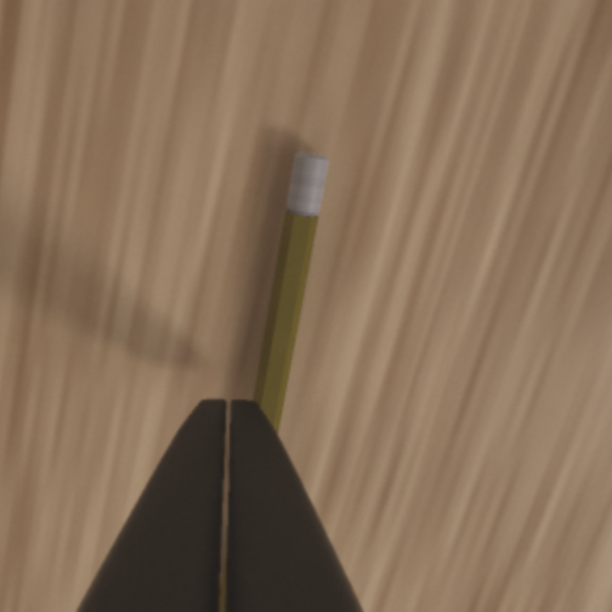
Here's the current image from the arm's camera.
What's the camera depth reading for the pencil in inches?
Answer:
Roughly 5.8 in.
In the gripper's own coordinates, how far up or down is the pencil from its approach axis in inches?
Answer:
1.1 in up.
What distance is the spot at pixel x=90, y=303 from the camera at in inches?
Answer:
Roughly 6.2 in.
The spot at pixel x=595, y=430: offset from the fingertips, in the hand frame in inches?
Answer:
3.5 in to the right; 0.4 in down; 0.3 in forward.
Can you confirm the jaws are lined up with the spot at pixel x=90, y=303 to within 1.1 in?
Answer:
No.
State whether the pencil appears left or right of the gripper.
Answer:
Right.
